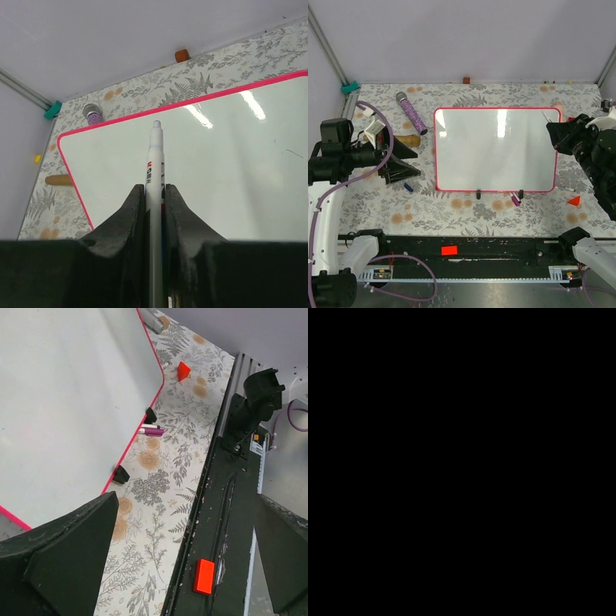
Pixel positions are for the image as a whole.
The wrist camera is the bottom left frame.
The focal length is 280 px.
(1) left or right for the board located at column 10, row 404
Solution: left
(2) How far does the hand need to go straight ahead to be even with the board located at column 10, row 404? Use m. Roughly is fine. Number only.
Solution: 0.16
